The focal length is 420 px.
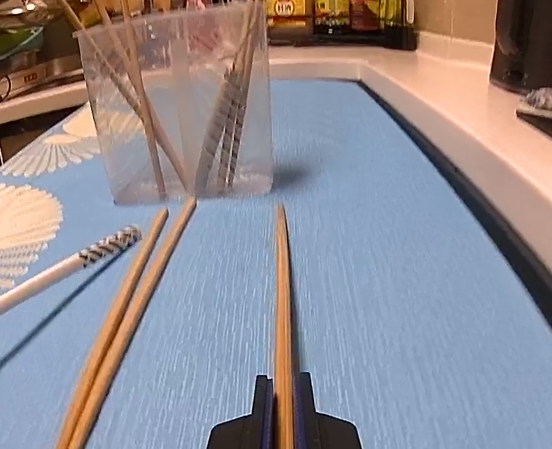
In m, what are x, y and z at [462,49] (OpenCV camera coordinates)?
(0.405, -0.403, 0.798)

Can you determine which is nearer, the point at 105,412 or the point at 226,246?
the point at 105,412

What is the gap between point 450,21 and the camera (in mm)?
783

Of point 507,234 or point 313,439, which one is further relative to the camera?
point 507,234

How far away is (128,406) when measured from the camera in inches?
6.14

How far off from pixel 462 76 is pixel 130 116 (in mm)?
566

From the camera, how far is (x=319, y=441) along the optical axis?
8.3 cm

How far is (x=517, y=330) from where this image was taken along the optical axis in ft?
0.61

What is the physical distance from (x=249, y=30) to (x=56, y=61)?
125.3 centimetres

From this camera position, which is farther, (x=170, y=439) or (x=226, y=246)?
(x=226, y=246)

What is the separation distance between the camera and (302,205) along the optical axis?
12.33 inches

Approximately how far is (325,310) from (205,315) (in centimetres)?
6.2

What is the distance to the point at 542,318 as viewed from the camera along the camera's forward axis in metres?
0.19

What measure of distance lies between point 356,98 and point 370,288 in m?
0.47

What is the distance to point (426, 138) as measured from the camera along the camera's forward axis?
1.378ft

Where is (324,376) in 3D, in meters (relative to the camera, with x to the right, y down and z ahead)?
(0.021, 0.065, 0.170)

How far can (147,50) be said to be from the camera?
0.28 meters
